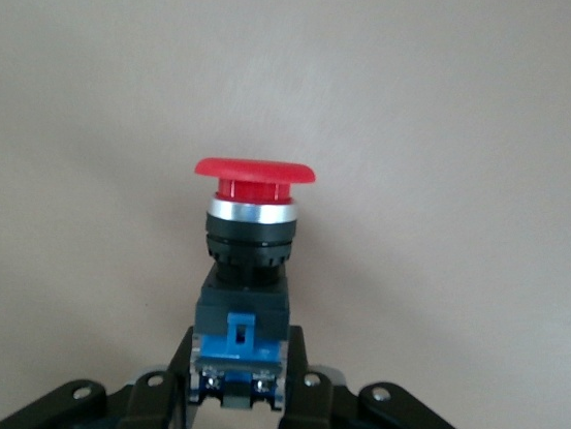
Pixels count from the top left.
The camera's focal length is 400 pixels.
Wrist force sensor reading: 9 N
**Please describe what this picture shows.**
A red mushroom-head push button with a silver collar and a black and blue body is held between black gripper fingers against a plain, light greyish background.

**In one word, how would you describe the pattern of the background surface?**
Plain

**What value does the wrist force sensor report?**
The wrist force sensor reports 9 N.

**How far away does the red button @ (253, 215) sit from the point where this was shot? No need to be exact.**
12 cm

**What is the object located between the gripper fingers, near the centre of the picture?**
A red mushroom-head push button

**Work out how far point (349, 424) is from the camera's viewpoint. No need to be exact.**
11 cm

